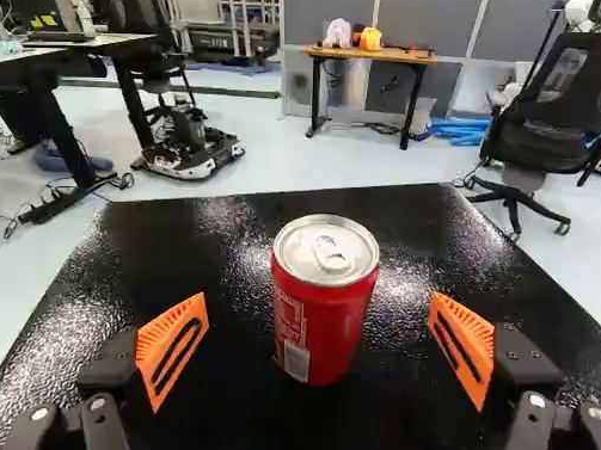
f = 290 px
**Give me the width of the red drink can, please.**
51 millimeters

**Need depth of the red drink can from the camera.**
146 millimeters

